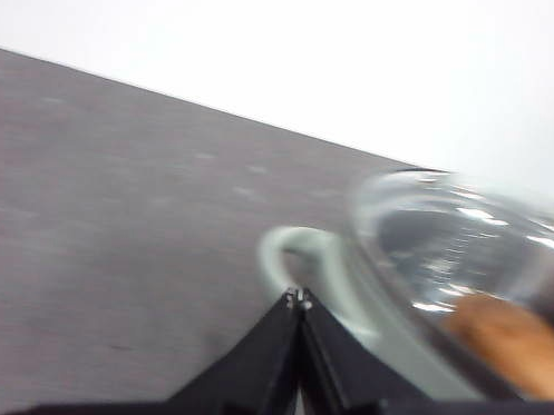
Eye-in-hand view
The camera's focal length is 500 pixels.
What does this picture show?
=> A blurry close view of a dark gripper tip in front of a pale green handled container with a shiny, clear-looking upper part and an orange-brown item, on a dark speckled surface against a white background.
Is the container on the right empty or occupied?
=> Occupied
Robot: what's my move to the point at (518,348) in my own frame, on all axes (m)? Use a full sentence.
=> The three-part move needed to put the fingertips on the point at (518,348) is 0.123 m right, 0.104 m down and 0.122 m forward.
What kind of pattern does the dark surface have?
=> It is mottled with faint lighter specks.
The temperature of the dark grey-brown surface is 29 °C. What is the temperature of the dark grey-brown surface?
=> 29 °C
